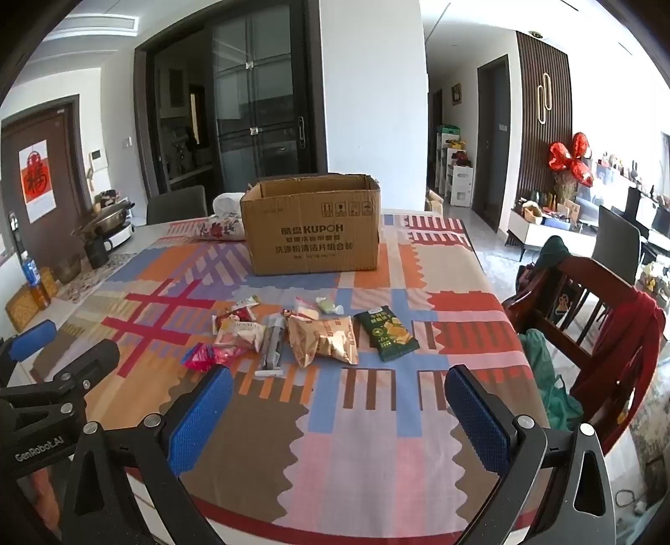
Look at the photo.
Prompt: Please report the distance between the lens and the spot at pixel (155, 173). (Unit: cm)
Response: About 162.4 centimetres

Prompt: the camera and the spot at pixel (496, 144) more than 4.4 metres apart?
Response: No

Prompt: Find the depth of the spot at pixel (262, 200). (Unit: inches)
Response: About 15.1 inches

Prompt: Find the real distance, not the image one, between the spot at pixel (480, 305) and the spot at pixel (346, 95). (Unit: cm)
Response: About 139.4 centimetres

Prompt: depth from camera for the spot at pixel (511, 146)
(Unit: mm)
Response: About 1861 millimetres

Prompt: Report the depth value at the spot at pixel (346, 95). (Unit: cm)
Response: About 117.0 centimetres

